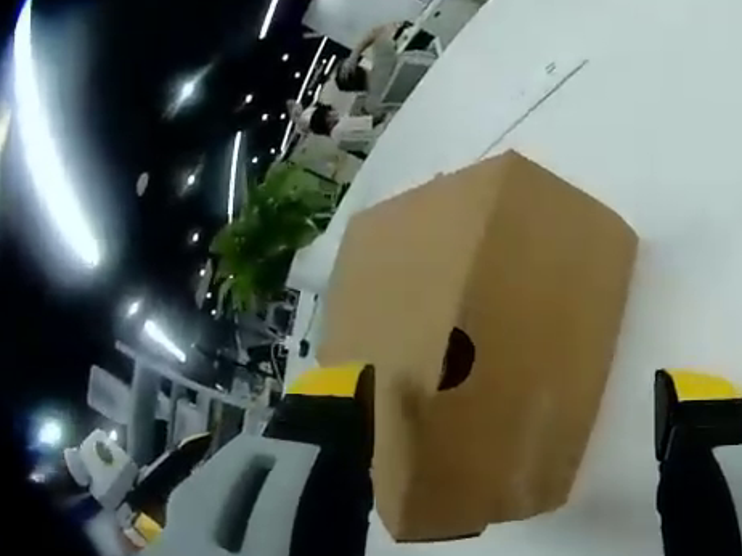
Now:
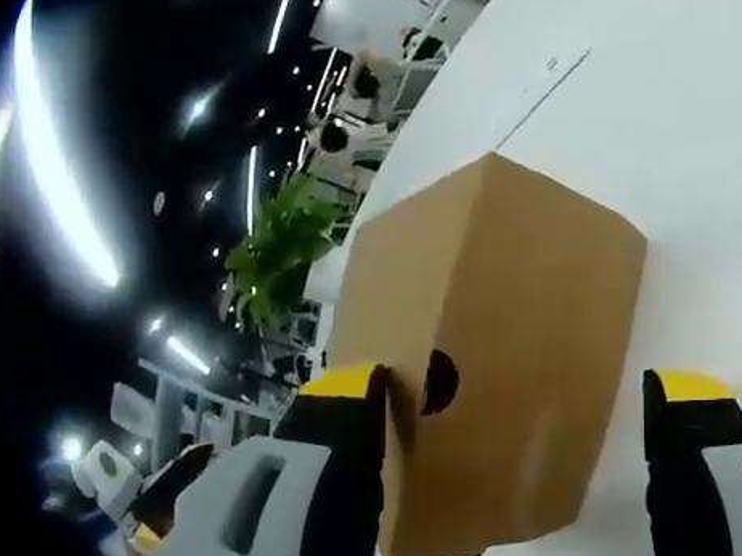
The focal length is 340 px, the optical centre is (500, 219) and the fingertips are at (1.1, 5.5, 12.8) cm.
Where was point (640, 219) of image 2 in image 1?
[631, 217]
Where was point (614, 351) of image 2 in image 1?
[605, 345]
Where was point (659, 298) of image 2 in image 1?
[647, 295]
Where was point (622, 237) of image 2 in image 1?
[617, 235]
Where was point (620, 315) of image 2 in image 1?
[611, 311]
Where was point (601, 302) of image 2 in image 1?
[596, 299]
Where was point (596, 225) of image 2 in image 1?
[596, 224]
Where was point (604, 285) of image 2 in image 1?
[599, 282]
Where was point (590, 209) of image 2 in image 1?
[593, 208]
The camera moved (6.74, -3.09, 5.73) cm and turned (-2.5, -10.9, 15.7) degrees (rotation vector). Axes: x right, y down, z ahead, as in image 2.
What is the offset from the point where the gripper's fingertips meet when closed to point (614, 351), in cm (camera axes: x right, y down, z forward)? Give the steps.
Match in image 1: (605, 345)
Lens distortion: too large to triangulate
Depth by eye ≈ 13.5 cm
Right of the camera ≈ 5.0 cm
Down from the camera ≈ 5.8 cm
From the fingertips = (right, down, depth) − fingertips = (5.0, 5.8, 13.5) − (1.1, 5.5, 12.8) = (3.9, 0.3, 0.7) cm
Between the fingers? maybe
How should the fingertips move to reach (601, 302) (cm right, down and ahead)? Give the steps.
Match in image 1: (596, 299)
Lens distortion: small
With the camera's turn undone = (596, 299) rotated by (2.5, 10.9, -15.7) degrees = (687, 249)
Parallax in x = 687 − 601 = 86 px
Pixels from centre = 687 − 500 = 187 px
Depth = (focal length × move right − pixels from centre × move ahead) ÷ parallax = (340 × 6.74 − 187 × 5.73) ÷ 86 = (2291.6 − 1071.51) ÷ 86 = 1220.09 ÷ 86 = 14.2 cm
Right of the camera ≈ 4.4 cm
Down from the camera ≈ 3.7 cm
From the fingertips = (right, down, depth) − fingertips = (4.4, 3.7, 14.2) − (1.1, 5.5, 12.8) = (3.3, -1.8, 1.4) cm
Between the fingers? no
